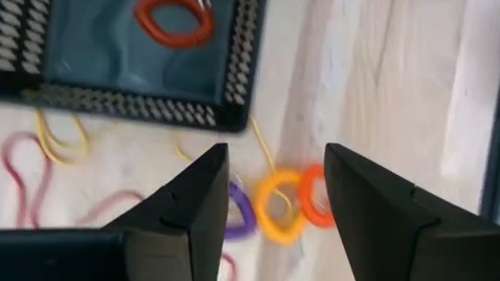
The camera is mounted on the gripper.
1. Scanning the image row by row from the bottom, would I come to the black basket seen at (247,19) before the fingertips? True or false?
False.
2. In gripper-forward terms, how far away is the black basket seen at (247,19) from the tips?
Still 13 cm.
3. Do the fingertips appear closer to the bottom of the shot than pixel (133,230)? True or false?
False.
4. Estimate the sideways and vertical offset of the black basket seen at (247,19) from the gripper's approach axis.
You'd move 1 cm left and 3 cm up.
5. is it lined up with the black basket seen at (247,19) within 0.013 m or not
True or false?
false
